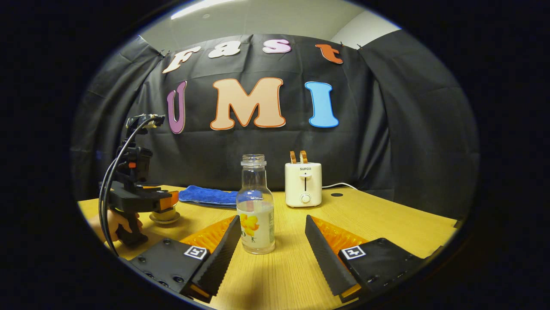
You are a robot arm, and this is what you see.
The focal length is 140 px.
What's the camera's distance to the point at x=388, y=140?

64.8cm

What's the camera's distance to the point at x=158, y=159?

64.7cm

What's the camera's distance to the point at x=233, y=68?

65.2cm

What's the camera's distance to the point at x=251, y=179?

21.3cm

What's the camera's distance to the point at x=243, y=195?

20.5cm

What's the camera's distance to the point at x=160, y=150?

64.8cm

